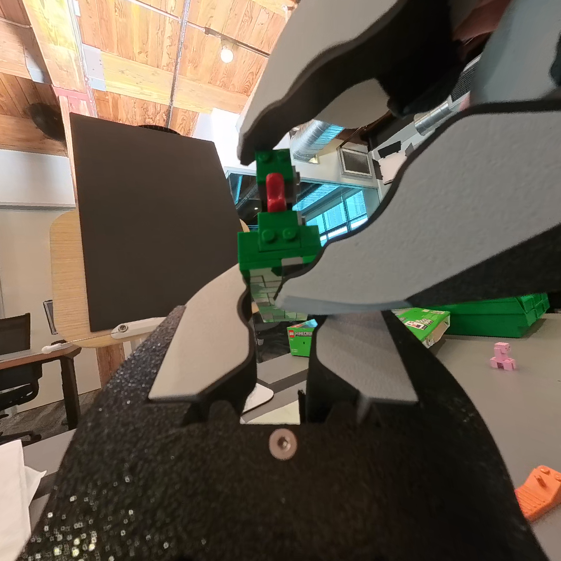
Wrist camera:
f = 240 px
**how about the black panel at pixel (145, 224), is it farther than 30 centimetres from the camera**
Yes.

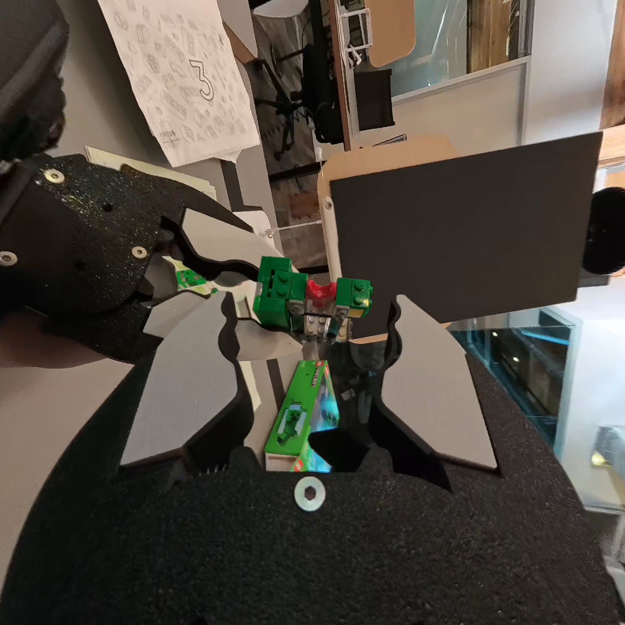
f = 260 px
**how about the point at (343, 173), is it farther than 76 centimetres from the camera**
No.

